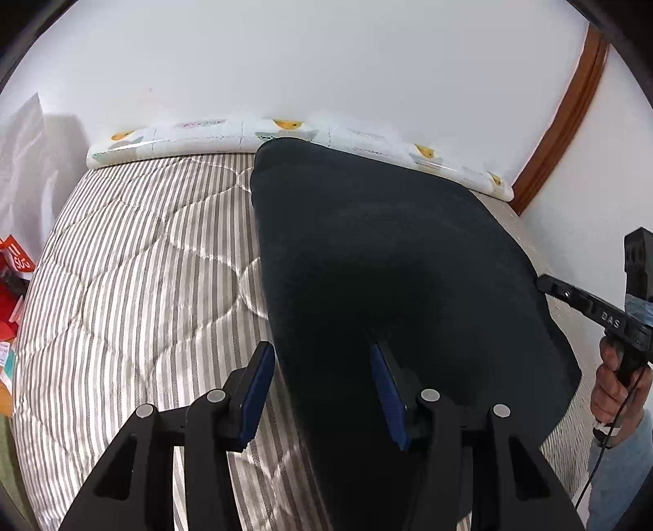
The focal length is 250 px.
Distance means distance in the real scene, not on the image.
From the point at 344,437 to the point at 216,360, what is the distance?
9.4 centimetres

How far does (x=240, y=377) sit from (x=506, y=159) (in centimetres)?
69.5

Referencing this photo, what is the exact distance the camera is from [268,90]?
28.2 centimetres

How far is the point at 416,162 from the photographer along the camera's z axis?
0.37 metres

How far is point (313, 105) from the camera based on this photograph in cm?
32.0

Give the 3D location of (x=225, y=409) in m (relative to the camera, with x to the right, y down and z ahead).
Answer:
(-0.031, 0.042, 0.070)

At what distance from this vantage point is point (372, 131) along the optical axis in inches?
14.25

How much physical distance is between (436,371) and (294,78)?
0.39m

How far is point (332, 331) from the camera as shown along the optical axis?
5.31 inches

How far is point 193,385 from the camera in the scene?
133 mm

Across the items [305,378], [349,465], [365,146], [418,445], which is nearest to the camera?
[418,445]

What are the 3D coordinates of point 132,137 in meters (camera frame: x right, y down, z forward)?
(-0.256, -0.194, 0.224)

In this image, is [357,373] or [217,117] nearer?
[357,373]

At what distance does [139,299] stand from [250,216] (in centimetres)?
13.1

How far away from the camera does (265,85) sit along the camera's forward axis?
27.4cm

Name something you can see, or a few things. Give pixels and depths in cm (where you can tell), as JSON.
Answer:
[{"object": "striped mattress", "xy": [122, 306], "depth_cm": 14.6}, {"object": "dark navy garment", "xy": [387, 253]}]

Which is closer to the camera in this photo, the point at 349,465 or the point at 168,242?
the point at 349,465

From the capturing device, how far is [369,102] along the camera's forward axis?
0.33 meters
